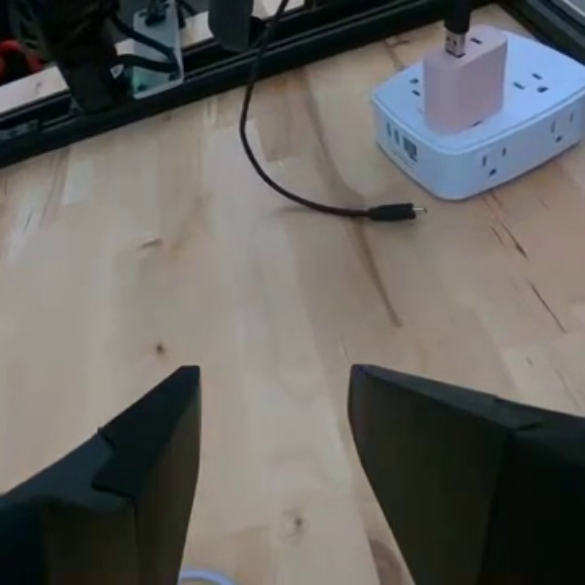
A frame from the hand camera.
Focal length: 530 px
(1) sideways + vertical offset from gripper axis to the pale adapter @ <465, 73>
Report lengths in metres.
Solution: 0.122 meters right / 0.069 meters up
(2) Determine the left-right offset of the white power strip @ <481, 121> from the fingertips. Report lengths in metres.
Solution: 0.143 meters right
(3) distance from camera to the white power strip @ <481, 121> (metres)?
Solution: 0.311 meters
(4) For the tool to point directly at the white power strip @ <481, 121>, does it move up or down in the camera picture?
Solution: up
(5) How far in the gripper's pointing direction does the pale adapter @ <465, 73> lie beyond the fingertips (metres)?
Solution: 0.217 meters
